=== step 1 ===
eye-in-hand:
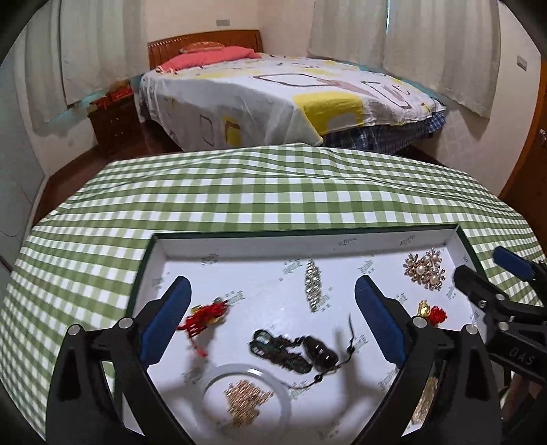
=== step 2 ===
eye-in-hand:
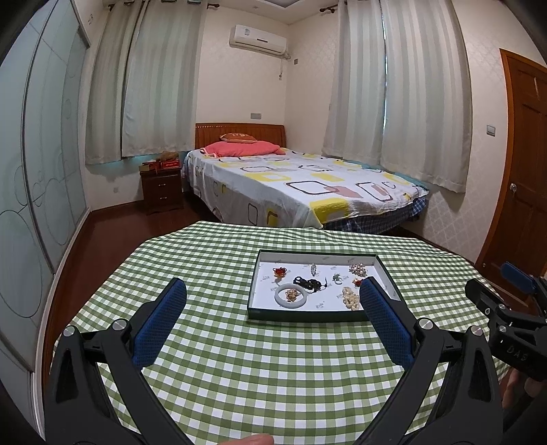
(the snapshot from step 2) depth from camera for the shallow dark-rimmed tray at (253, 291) 16.9 inches
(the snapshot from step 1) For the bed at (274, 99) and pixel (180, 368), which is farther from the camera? the bed at (274, 99)
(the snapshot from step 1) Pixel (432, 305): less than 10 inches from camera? yes
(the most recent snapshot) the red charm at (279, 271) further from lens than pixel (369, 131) no
